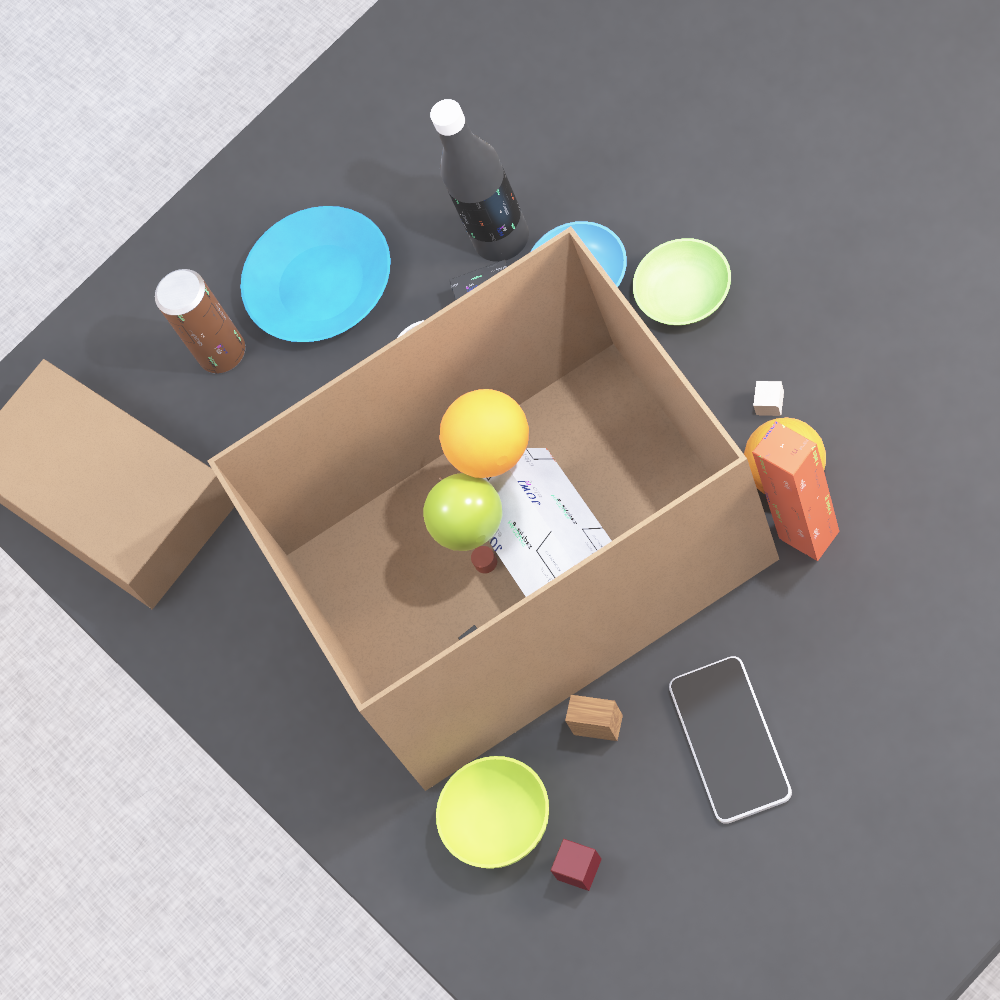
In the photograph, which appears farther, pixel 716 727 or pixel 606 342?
pixel 606 342

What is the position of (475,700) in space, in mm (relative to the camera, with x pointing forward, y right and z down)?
(2144, -22, 181)

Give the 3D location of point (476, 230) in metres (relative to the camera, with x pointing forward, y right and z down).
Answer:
(2.415, -0.024, -0.274)

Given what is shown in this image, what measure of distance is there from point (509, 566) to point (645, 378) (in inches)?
9.32

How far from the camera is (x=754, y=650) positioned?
7.281ft

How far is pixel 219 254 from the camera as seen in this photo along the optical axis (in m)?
2.553

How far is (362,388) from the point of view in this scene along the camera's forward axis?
7.278 ft

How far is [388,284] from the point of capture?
248.6 centimetres

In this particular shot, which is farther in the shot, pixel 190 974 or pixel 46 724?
pixel 46 724

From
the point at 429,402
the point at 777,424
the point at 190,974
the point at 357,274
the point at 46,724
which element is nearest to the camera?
the point at 777,424

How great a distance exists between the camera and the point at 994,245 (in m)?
2.340

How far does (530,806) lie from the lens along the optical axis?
2.199 meters

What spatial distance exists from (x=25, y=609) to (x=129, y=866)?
437 mm

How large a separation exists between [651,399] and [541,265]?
0.697 feet

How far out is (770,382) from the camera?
90.94 inches

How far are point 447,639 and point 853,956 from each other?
496 mm

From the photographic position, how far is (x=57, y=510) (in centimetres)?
238.4
